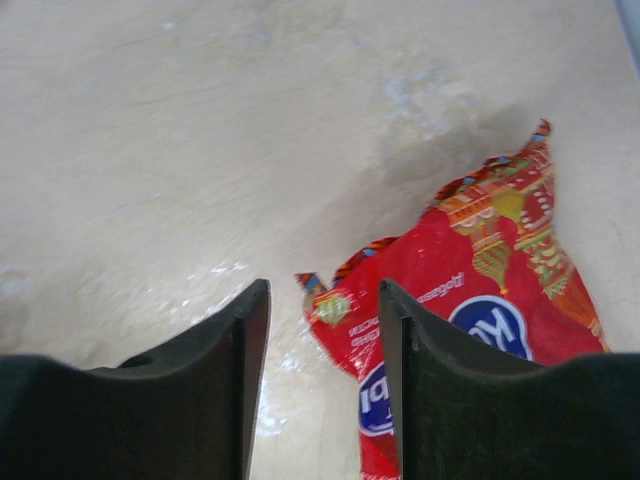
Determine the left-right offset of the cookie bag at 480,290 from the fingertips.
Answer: 3.3 inches to the right
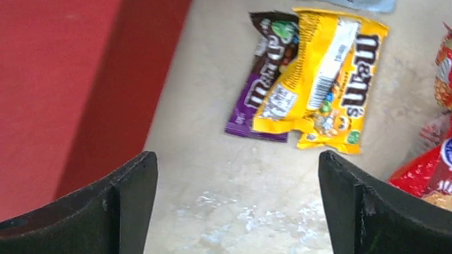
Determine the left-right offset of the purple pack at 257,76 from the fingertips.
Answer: 0.7 inches to the right
